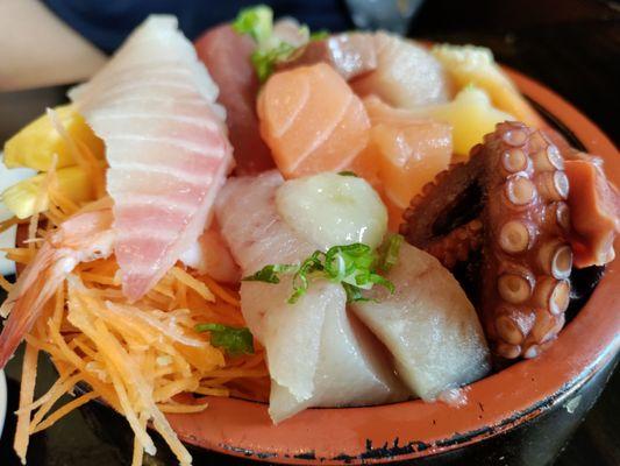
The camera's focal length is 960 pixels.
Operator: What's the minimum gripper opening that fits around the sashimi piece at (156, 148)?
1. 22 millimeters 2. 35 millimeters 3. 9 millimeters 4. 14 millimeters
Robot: 2
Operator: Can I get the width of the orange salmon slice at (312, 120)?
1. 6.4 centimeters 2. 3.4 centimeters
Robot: 2
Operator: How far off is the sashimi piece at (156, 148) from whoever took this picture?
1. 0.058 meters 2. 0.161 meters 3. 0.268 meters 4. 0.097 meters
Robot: 3
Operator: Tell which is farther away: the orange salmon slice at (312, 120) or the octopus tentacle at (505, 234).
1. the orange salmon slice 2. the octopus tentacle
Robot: 1
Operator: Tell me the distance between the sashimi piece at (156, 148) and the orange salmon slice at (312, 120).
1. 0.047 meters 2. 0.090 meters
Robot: 1
